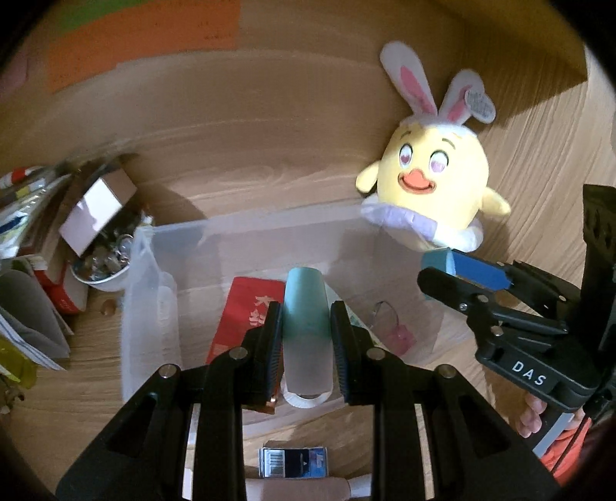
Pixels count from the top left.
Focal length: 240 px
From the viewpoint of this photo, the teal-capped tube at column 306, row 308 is 0.11 metres away.
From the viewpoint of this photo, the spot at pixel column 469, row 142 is 0.21 metres away.
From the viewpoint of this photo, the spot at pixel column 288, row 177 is 0.29 metres away.
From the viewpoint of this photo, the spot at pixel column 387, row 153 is 0.29 metres away.
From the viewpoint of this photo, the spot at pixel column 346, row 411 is 0.16 metres away.
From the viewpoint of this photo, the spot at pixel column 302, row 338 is 0.10 metres away.
